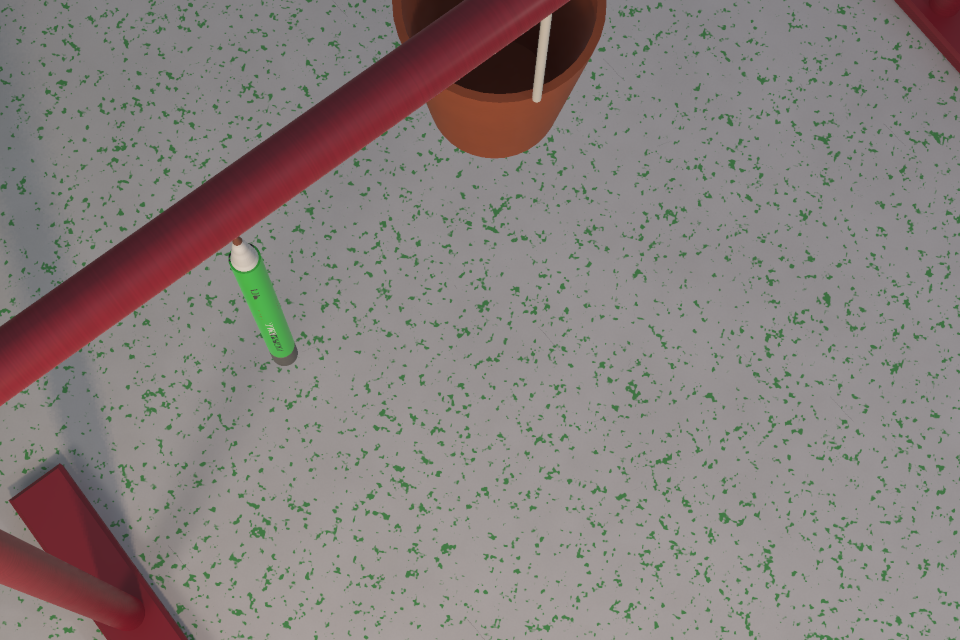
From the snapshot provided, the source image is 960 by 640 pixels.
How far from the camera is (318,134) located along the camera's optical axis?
1.454 feet

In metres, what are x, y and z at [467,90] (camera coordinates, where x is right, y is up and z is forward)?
(-0.004, 0.074, 0.549)

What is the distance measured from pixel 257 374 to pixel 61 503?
11.3 centimetres

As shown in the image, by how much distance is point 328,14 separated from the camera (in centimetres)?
89.8

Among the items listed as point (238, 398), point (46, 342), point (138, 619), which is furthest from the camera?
point (238, 398)

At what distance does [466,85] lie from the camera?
0.632 meters

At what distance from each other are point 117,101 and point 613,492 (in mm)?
327

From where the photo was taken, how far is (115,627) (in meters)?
0.782

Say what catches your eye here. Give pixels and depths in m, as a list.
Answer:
- pen (262, 301): 0.519 m

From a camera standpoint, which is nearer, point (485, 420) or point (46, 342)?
point (46, 342)

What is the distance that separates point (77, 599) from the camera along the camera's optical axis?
67.3 cm

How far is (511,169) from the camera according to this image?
2.879 feet

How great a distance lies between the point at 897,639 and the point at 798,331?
159 millimetres

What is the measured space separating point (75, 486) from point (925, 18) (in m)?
0.496

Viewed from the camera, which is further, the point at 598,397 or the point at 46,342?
the point at 598,397

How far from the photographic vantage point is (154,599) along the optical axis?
0.809 m

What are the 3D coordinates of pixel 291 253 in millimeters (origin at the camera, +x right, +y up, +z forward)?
(-96, 34, 865)

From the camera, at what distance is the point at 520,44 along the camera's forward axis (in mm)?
636
